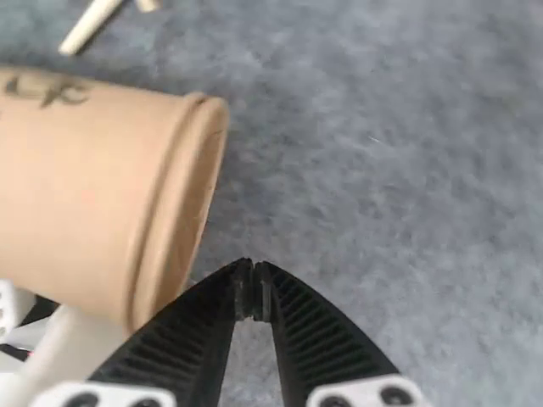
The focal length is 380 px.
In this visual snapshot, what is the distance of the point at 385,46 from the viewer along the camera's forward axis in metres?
0.139

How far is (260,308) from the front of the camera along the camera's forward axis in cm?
11.8

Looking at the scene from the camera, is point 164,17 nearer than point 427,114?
Yes

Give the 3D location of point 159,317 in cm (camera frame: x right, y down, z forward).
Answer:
(-3.1, 2.9, 9.7)

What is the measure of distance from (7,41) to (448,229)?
18.3cm

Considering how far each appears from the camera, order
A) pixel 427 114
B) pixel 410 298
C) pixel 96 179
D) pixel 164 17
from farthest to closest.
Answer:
pixel 410 298 > pixel 427 114 > pixel 164 17 > pixel 96 179

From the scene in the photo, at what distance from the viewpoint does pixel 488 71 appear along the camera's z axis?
0.146 m

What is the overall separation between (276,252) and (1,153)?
4.08 inches

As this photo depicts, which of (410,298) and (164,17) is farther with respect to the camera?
(410,298)

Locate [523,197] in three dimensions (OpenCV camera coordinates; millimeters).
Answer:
(106, -3, 168)

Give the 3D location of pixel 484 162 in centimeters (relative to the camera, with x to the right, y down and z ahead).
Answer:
(8.5, -1.7, 16.0)

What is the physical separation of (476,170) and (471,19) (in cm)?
5.8

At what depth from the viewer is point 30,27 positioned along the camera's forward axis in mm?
126

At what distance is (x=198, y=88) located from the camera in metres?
0.138

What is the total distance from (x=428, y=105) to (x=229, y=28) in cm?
8.0

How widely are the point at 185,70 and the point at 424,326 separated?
0.160m

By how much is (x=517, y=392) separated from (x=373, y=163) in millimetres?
166

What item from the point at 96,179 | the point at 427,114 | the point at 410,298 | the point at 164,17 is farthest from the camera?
the point at 410,298

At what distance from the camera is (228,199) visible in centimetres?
15.5

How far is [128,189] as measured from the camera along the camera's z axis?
0.307 feet

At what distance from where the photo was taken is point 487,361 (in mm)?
203

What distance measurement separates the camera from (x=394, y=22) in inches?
5.37

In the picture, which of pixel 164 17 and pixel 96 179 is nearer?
pixel 96 179
